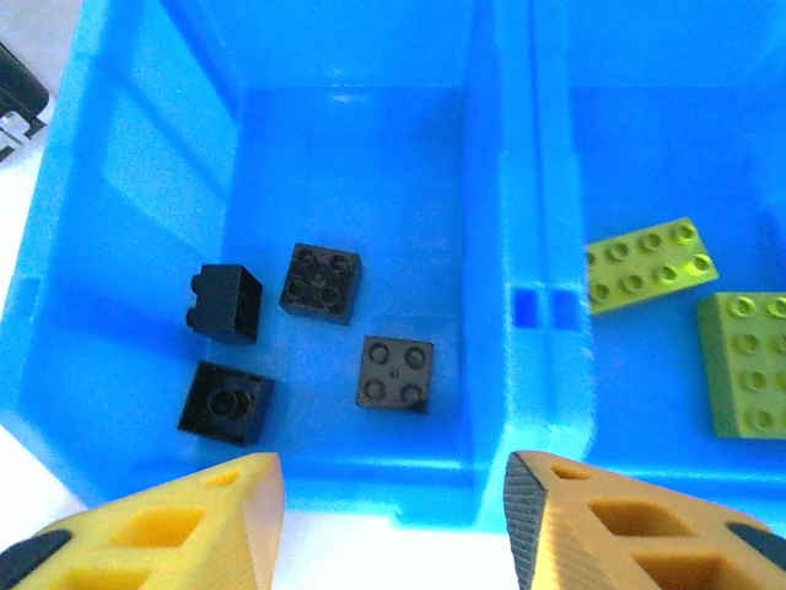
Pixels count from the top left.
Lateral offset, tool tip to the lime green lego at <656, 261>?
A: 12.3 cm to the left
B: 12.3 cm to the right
B: 12.3 cm to the right
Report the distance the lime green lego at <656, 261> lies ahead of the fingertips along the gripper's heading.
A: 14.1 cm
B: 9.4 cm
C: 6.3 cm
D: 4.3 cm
A: 14.1 cm
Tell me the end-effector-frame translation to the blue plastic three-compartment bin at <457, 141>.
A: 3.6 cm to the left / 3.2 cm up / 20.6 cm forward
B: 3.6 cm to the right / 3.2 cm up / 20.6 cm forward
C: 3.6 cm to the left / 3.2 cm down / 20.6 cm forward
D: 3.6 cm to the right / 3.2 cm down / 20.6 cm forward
B: 3.6 cm to the right / 3.2 cm up / 20.6 cm forward
